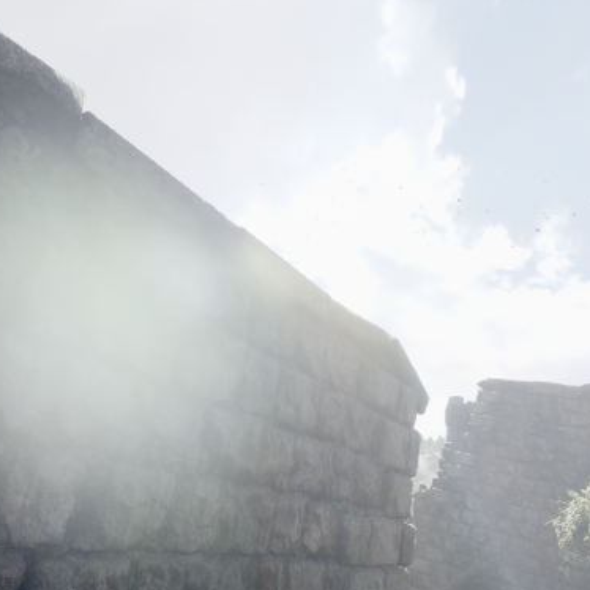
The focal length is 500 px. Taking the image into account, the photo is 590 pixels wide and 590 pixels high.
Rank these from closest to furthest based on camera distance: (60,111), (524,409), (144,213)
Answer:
1. (60,111)
2. (144,213)
3. (524,409)

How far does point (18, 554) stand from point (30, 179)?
1.55 meters

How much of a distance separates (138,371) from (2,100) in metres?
1.40

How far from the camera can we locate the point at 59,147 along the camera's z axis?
215 cm

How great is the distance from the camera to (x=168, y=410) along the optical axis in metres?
2.68

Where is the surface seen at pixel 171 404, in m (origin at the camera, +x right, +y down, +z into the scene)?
(-0.69, 0.59, 2.70)

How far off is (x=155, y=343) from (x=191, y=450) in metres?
0.67

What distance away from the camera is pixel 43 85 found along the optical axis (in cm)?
204

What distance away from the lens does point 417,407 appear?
5801 mm

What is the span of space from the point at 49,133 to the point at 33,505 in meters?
1.61

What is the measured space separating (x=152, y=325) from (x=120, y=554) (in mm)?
1105

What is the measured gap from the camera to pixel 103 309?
2336 mm

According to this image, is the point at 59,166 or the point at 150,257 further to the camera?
the point at 150,257

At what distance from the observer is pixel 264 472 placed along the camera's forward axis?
3.38m

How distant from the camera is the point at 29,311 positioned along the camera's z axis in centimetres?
202

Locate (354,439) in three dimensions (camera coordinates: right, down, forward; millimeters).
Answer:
(466, 1217, 4472)

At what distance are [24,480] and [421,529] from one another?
56.0 feet

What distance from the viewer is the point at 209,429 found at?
294cm

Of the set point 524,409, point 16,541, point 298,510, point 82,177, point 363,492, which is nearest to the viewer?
point 16,541

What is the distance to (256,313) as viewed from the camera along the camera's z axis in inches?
132

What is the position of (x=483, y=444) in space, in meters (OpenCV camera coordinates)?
(5.78, 4.65, 17.13)

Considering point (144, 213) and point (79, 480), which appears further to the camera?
point (144, 213)

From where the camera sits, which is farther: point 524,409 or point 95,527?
point 524,409
